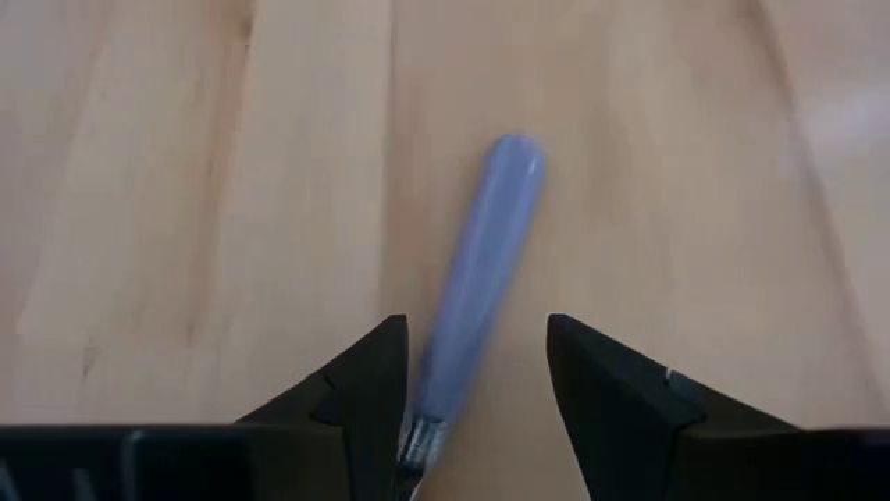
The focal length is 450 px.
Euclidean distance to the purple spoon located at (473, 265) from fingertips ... 19mm.
